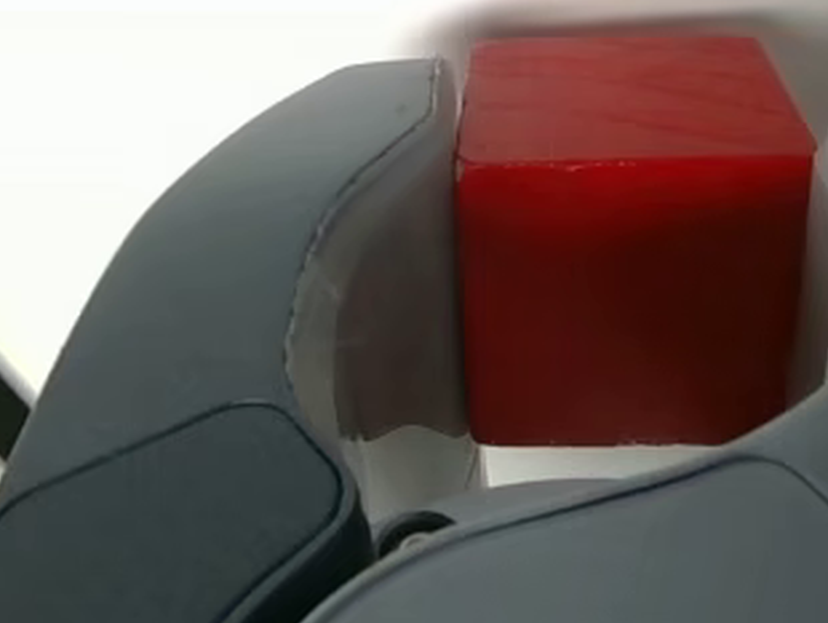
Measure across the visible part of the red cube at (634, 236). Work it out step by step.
True span: about 5.3 cm
Edges: (634, 38), (634, 442)
Apparent span = 442 - 38 = 404 px
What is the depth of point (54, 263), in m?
0.189
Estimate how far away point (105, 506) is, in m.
0.069
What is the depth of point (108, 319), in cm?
8.5
